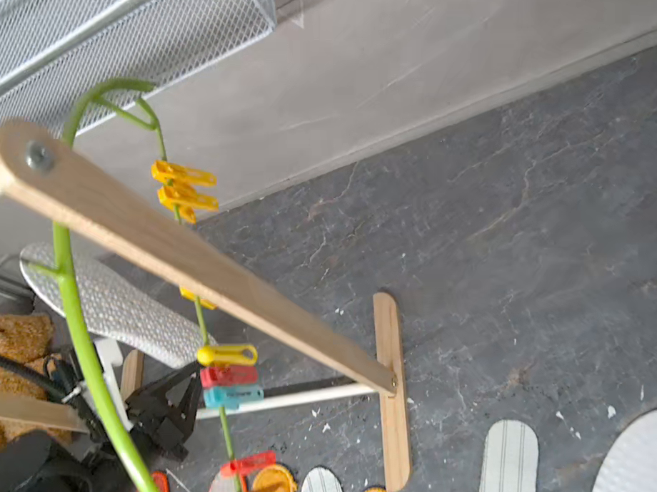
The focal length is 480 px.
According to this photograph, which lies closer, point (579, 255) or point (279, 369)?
point (579, 255)

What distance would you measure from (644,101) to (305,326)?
0.48 m

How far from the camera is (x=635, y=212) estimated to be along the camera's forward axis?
20.53 inches

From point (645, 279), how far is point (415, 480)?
317 millimetres

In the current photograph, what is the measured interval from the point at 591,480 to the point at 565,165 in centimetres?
33.6

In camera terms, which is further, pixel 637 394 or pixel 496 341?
pixel 496 341

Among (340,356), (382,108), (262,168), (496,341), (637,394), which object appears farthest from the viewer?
(262,168)

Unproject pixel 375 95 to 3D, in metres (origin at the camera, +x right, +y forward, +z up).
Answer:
(0.064, 0.664, 0.181)

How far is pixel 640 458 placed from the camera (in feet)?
1.38

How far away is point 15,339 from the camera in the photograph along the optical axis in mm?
825

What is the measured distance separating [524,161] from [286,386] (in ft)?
1.33

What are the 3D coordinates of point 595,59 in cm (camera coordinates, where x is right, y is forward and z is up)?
(33.4, 61.7, 21.3)

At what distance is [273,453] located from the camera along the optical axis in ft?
1.91

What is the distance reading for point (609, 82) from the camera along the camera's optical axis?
23.53 inches

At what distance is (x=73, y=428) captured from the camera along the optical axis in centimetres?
63.2

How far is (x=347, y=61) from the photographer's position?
0.62 meters

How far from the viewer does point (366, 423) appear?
0.55 m

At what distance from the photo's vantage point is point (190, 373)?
1.775 feet

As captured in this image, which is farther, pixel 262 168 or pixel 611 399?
pixel 262 168

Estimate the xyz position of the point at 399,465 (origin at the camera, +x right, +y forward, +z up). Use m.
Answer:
(0.079, 0.507, -0.231)

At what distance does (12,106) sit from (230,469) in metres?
0.46

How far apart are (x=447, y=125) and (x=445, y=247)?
17.2 centimetres

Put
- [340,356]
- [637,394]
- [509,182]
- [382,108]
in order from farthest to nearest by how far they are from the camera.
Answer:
1. [382,108]
2. [509,182]
3. [637,394]
4. [340,356]
